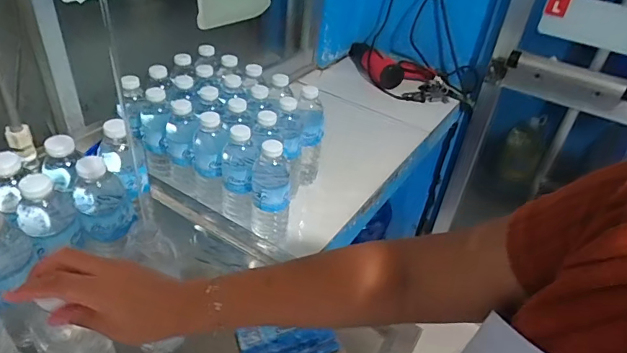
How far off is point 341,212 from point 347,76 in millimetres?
591

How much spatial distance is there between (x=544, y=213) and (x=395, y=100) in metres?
0.940

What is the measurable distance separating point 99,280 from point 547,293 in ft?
1.104

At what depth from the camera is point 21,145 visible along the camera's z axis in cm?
56.0

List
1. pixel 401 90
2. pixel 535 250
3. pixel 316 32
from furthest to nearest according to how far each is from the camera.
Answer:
pixel 316 32 → pixel 401 90 → pixel 535 250

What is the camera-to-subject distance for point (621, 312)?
0.747ft

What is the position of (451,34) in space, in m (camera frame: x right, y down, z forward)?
(0.391, -0.401, 1.247)

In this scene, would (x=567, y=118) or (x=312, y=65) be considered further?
(x=567, y=118)

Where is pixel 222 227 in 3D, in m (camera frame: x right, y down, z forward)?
(-0.152, 0.085, 0.734)

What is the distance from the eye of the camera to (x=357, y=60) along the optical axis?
137.1cm

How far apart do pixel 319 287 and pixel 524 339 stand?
19.0cm

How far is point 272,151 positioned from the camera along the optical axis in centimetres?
63.5

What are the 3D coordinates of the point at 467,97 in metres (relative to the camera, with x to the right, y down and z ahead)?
(0.441, -0.226, 1.262)

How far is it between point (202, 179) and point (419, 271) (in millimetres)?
474

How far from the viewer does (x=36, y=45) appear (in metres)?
0.667

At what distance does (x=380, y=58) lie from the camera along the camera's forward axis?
1.261 metres

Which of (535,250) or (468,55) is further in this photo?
(468,55)

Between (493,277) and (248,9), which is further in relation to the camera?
(248,9)

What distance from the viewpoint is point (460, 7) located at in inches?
47.84

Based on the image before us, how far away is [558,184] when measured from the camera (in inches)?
90.02

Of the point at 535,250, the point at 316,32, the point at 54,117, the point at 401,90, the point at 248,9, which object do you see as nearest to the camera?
the point at 535,250

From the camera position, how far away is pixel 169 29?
981 millimetres

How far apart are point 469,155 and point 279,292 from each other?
3.805 ft
